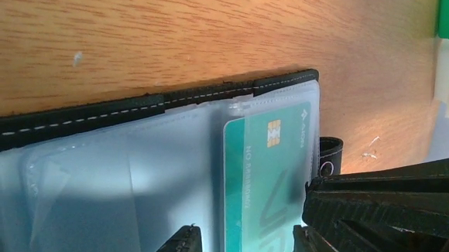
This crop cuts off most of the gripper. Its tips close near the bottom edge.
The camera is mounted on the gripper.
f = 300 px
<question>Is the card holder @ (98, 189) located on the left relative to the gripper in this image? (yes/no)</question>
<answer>Yes</answer>
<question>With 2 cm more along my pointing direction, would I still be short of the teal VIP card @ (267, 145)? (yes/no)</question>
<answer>Yes</answer>
